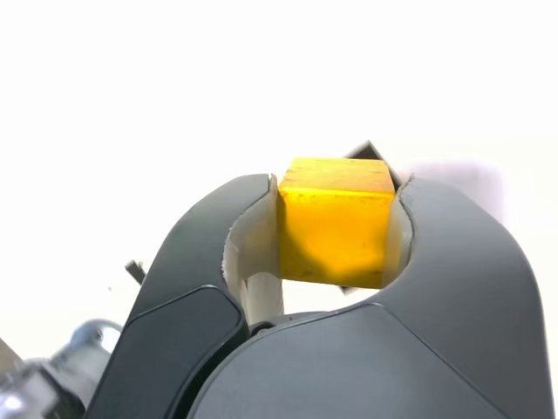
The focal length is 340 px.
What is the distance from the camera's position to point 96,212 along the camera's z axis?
356 millimetres

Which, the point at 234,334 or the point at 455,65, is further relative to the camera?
the point at 455,65

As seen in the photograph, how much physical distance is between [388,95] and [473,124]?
6.4 centimetres

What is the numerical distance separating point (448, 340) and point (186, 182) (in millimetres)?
288

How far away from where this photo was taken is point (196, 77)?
0.279 meters

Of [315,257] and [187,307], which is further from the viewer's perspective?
[315,257]

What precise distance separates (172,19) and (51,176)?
0.694 feet

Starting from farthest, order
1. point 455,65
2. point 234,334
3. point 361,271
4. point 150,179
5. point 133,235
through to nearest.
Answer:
point 133,235 → point 150,179 → point 455,65 → point 361,271 → point 234,334

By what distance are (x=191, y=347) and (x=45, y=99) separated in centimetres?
35.6

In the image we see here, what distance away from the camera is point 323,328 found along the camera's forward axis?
5.9 cm

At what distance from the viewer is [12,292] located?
43.9 cm

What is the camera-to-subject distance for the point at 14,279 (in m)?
0.429

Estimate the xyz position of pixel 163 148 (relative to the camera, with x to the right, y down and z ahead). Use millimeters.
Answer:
(-103, -56, 310)

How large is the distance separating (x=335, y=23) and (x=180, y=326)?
0.241m

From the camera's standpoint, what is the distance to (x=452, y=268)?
0.068 m

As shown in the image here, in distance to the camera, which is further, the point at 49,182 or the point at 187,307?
the point at 49,182

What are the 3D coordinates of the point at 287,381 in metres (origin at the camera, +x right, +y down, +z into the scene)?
(0.002, 0.027, 0.053)

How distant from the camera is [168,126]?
0.301 metres

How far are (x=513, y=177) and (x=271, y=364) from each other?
264 mm

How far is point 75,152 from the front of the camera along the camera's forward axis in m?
0.335

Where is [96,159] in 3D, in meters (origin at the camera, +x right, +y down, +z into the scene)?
(-0.177, -0.050, 0.332)

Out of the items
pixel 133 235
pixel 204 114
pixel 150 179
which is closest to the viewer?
pixel 204 114

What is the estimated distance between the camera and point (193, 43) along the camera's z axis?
0.885ft
